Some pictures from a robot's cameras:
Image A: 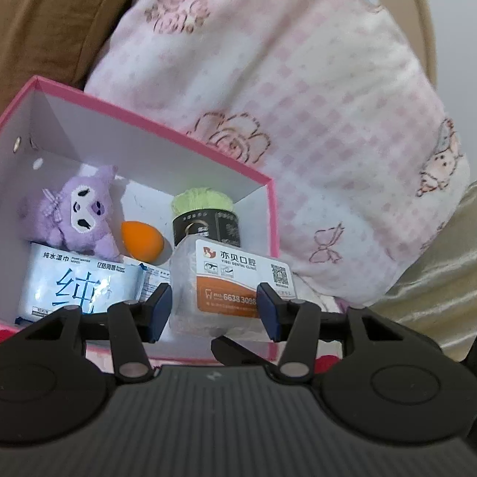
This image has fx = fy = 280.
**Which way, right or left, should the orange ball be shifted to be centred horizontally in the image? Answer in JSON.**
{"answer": "right"}

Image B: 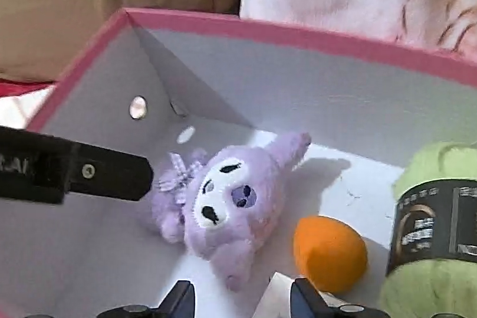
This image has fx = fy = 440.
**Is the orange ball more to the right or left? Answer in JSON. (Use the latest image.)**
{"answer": "right"}

